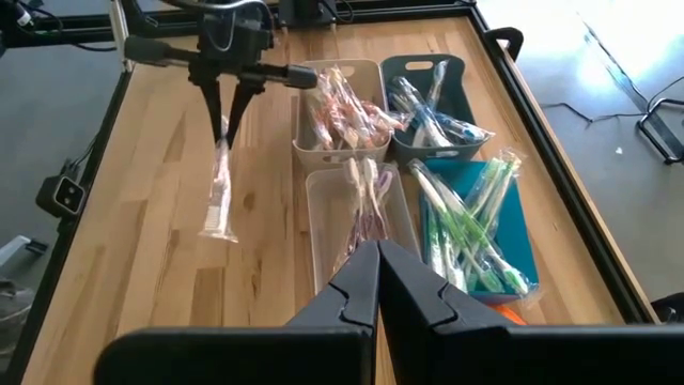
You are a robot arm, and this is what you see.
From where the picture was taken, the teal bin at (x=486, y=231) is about 0.429 m away.
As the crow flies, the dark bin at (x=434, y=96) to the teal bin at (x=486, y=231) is 0.248 m.
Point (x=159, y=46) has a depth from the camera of 0.321 m.
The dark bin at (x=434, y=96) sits 0.566 m from the camera.
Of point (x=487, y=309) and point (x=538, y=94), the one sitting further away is point (x=538, y=94).
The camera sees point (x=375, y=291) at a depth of 0.071 m.
